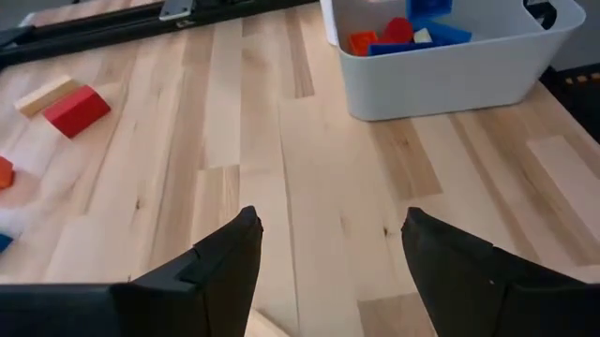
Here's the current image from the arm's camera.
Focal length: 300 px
(1) If a flashlight at the red wedge-shaped block at pixel (82, 107) were aimed straight at the blue block at pixel (446, 36), which way across the photo would its beam point, left or right?
Solution: right
(2) When laying out callouts, which side of the blue block at pixel (446, 36), right or left, is farther from the gripper?
Solution: right
(3) For a person standing where the camera is and facing the same way, which hand, right or left, is nearer to the red wedge-shaped block at pixel (82, 107)?
Solution: left
